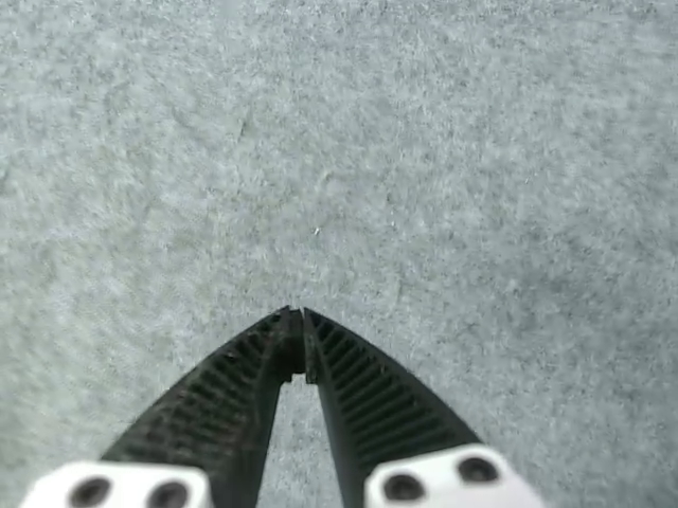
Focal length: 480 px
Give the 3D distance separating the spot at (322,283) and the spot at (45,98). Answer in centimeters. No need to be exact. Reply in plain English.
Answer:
That's roughly 18 centimeters.
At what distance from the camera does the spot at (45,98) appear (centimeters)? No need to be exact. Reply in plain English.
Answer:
The depth is 26 centimeters.
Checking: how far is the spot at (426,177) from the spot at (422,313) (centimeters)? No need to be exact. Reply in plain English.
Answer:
About 7 centimeters apart.
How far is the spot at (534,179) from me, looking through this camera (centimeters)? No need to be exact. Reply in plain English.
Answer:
About 25 centimeters.
